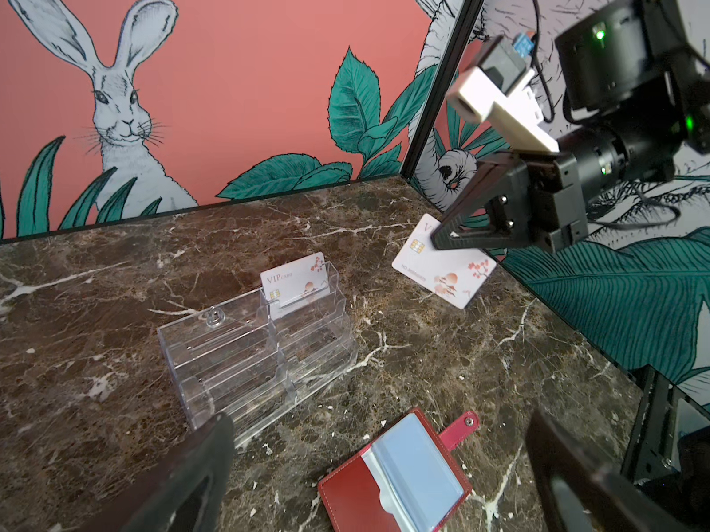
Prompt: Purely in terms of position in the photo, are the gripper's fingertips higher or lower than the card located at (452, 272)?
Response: lower

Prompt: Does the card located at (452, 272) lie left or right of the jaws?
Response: right

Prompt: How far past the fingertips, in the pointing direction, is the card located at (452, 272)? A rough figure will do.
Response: about 0.18 metres

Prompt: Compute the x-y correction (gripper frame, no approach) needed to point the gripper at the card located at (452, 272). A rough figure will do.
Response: right: 0.07 metres / down: 0.05 metres

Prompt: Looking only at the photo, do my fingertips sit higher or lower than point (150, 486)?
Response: higher

